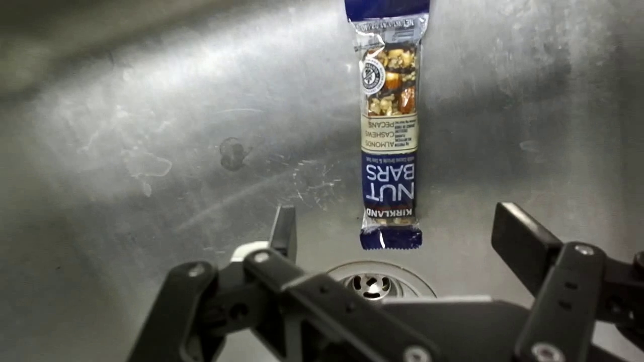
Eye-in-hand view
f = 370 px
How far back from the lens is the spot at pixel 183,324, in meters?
0.086 meters
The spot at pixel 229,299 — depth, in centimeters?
10.2 centimeters
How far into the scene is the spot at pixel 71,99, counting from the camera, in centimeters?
24.8 centimeters
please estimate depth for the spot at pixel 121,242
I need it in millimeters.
283 millimeters
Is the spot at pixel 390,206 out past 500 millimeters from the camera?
No
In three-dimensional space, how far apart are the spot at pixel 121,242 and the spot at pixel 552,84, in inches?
12.5 inches
